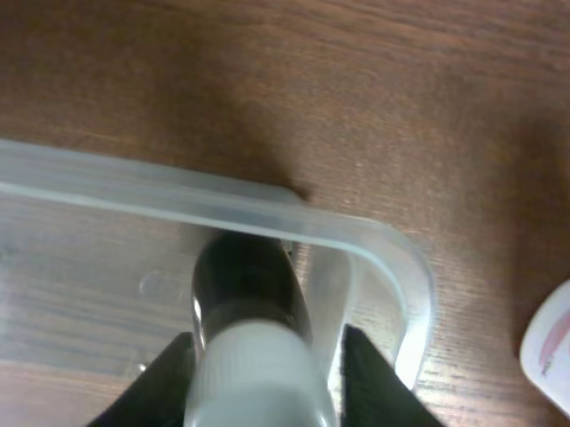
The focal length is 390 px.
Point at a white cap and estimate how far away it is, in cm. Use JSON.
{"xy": [260, 384], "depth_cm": 7.2}
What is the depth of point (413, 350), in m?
0.20
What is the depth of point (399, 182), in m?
0.18
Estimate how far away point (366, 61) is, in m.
0.17
